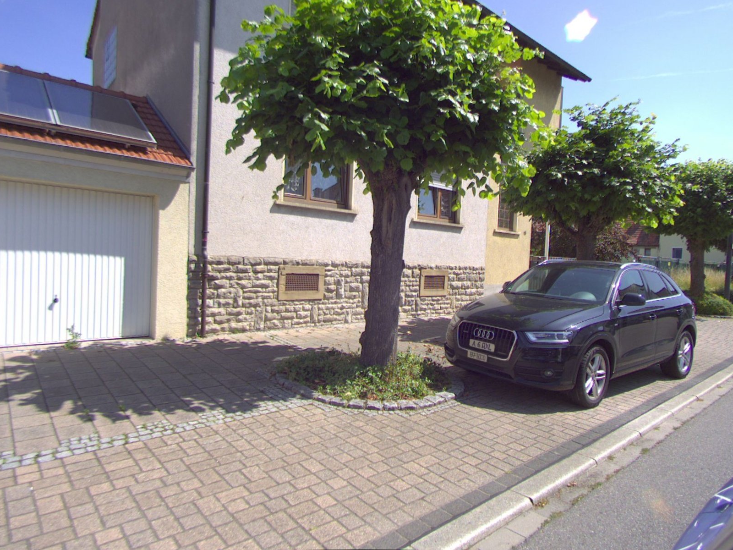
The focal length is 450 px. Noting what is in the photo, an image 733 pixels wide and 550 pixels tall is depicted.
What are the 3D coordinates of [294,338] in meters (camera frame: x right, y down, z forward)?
(-1.20, 1.01, 7.57)

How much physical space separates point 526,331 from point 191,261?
16.8 ft

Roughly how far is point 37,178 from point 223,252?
2.67 metres

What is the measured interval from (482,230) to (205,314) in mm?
7752

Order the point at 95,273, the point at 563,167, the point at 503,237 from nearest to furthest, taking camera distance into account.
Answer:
1. the point at 95,273
2. the point at 563,167
3. the point at 503,237

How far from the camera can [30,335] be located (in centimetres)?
614

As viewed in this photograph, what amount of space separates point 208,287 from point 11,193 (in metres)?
2.84

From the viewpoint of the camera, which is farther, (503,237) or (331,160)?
(503,237)

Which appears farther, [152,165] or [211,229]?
[211,229]

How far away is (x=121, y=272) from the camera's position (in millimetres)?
6793

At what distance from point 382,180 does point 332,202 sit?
3.81 meters

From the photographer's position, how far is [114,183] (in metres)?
6.46

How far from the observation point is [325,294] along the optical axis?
8.92 meters

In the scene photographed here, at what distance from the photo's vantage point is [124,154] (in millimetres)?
6336

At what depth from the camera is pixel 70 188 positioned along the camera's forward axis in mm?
6347

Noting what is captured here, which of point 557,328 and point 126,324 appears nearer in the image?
point 557,328

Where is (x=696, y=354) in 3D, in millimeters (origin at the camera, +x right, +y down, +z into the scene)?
(5810, 1357, 8087)

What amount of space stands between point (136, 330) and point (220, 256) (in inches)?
65.8

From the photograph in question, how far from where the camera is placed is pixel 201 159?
7219 mm

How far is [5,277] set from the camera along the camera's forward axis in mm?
5928

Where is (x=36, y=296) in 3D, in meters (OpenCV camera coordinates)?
(-4.47, 0.29, 6.13)

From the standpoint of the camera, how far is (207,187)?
23.7 feet

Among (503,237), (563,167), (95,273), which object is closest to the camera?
(95,273)
